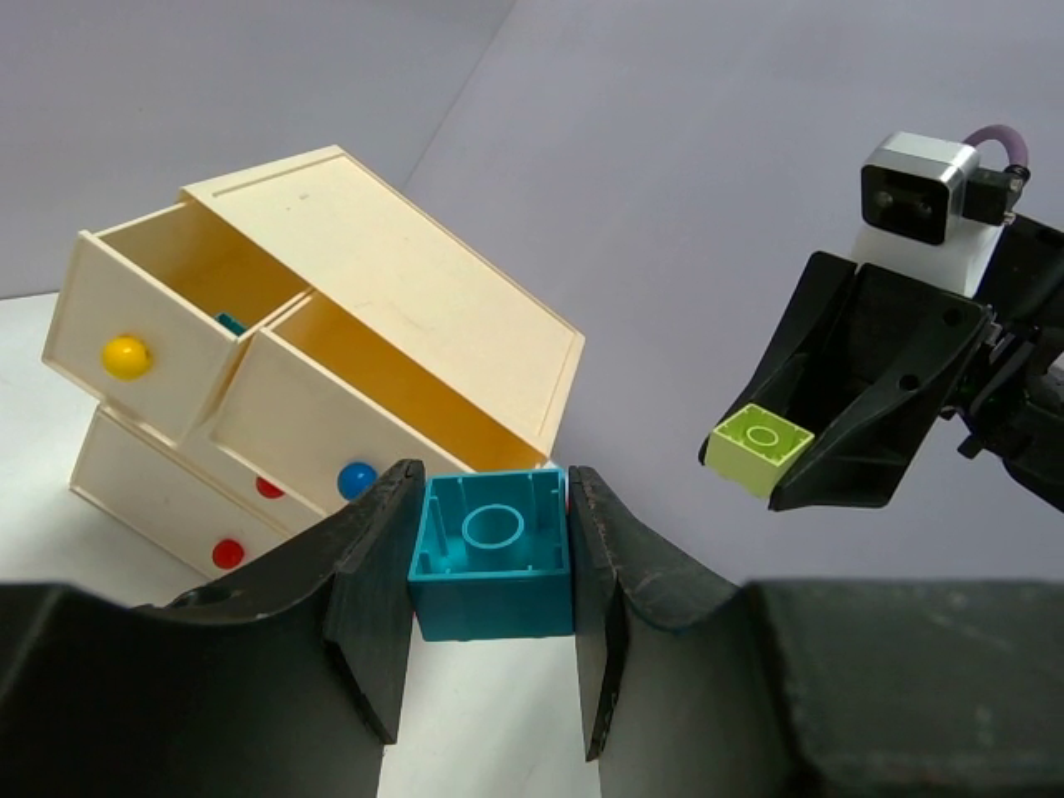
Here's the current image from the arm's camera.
Before I do anything, I need to know how wide the pale yellow-green lego is.
A. 1.7 cm B. 6.7 cm C. 3.4 cm D. 0.9 cm
C. 3.4 cm

How far is the blue-topped brick @ (489,569) from where the picture was taken?
A. 27.0 cm B. 12.8 cm
B. 12.8 cm

